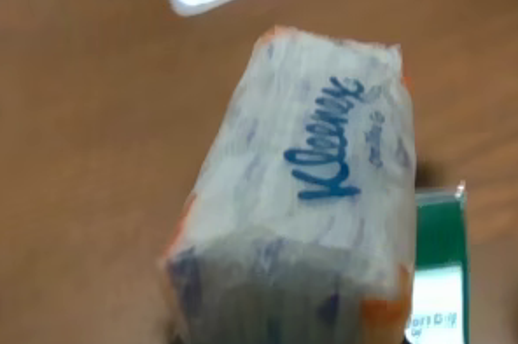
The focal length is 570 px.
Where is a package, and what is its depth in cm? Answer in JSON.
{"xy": [287, 261], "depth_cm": 5.8}
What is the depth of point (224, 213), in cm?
6.2
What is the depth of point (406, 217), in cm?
6.6
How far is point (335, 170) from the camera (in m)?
0.067
